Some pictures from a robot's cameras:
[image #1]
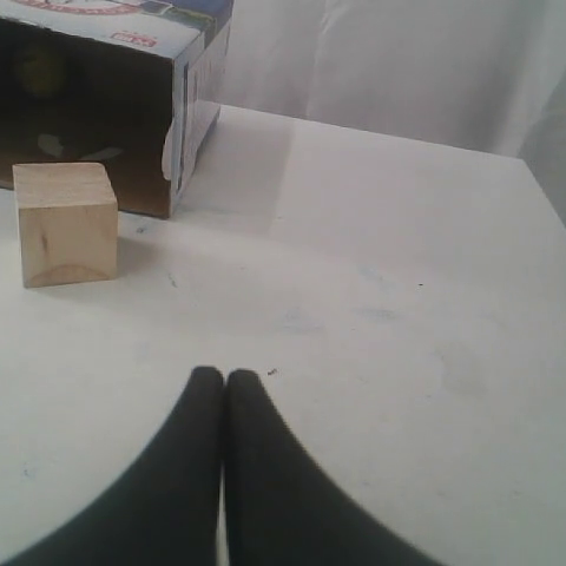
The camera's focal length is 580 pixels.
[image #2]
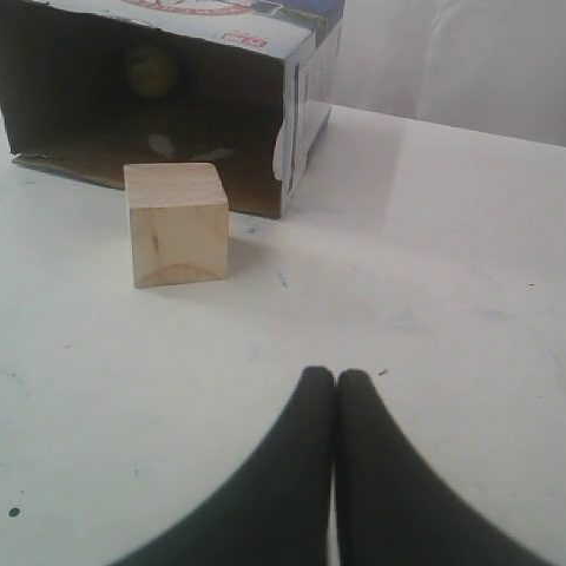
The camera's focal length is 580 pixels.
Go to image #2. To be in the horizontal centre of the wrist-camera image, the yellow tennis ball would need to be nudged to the right.
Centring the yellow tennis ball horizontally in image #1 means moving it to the right.
